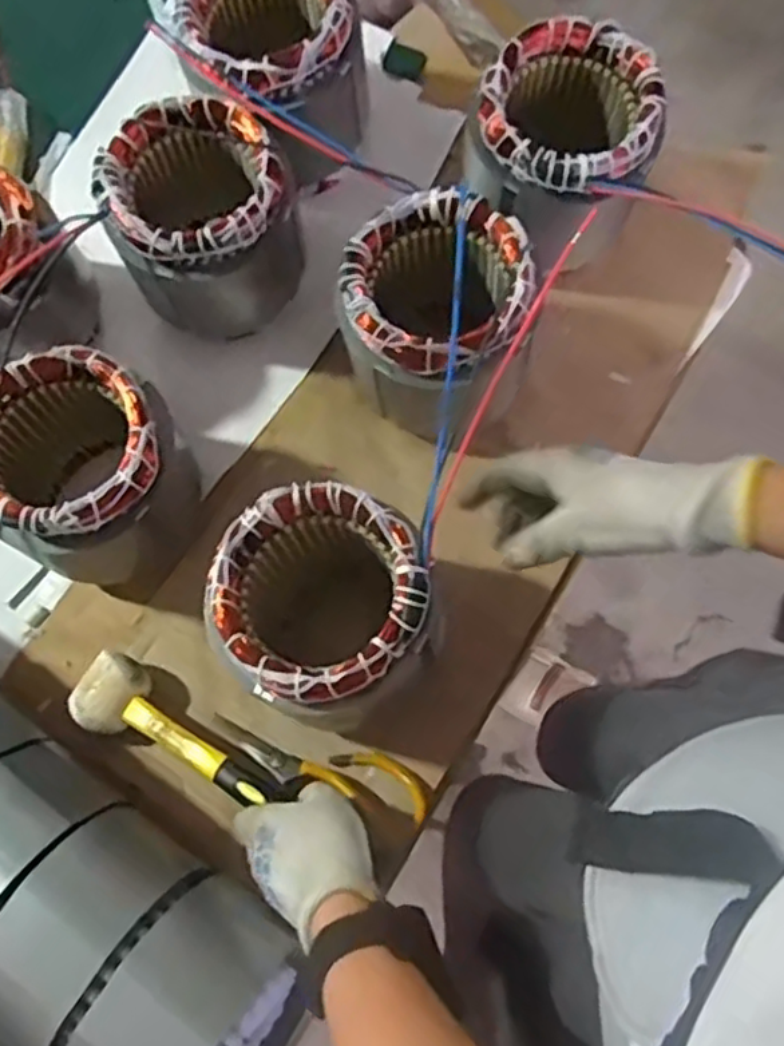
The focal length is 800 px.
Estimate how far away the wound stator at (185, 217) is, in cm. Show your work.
Edges: (202, 94), (202, 338)
Actual size ≈ 20.6 cm
Size in the image = 338 - 94 = 244 px
Depth = focal length × actual size / size in the image = 800 × 20.6 / 244 = 67.5 cm
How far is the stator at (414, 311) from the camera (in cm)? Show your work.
Edges: (432, 187), (432, 442)
Actual size ≈ 20.1 cm
Size in the image = 442 - 187 = 255 px
Depth = focal length × actual size / size in the image = 800 × 20.1 / 255 = 63.1 cm
